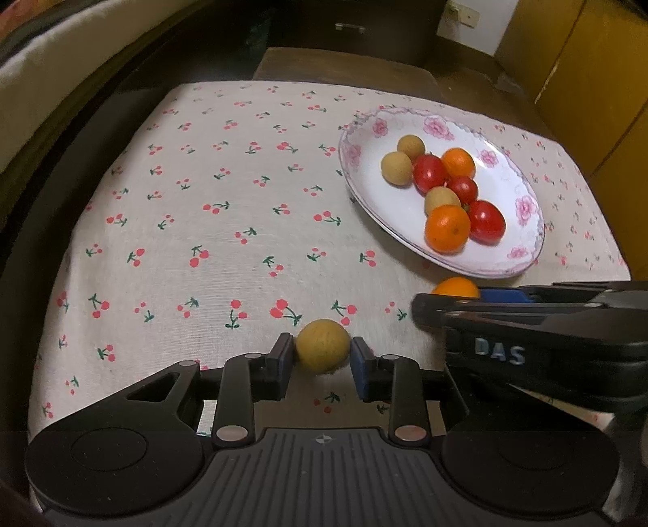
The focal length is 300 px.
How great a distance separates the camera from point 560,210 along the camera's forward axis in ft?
0.913

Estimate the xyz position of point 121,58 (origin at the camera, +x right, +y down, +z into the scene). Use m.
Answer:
(-0.215, -0.229, 0.206)

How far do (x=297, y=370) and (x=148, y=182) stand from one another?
0.194 m

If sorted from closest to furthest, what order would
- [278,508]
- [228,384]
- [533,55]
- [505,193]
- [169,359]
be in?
1. [278,508]
2. [228,384]
3. [169,359]
4. [505,193]
5. [533,55]

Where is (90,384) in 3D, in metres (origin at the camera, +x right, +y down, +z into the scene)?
(-0.144, 0.068, 0.137)

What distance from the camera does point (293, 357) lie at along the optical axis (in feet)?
0.522

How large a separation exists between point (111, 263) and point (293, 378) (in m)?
0.149

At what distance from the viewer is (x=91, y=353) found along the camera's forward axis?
0.474 ft

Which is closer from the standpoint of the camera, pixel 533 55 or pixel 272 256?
pixel 272 256

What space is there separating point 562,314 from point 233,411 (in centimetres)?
10.5

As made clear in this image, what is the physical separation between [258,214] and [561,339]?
20.1 centimetres

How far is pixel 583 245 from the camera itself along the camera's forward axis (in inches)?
10.14

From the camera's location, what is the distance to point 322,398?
16.5cm

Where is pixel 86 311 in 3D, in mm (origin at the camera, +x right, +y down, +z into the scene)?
(-156, 25, 153)

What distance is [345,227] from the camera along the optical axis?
8.70 inches

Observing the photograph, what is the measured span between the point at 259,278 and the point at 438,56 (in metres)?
1.478

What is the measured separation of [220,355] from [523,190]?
29.1cm

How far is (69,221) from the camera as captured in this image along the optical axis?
0.178 meters

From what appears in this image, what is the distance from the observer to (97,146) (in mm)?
199

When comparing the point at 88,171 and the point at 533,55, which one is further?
the point at 533,55

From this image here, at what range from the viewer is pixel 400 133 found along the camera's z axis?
266 mm

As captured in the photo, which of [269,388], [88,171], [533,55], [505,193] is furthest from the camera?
[533,55]
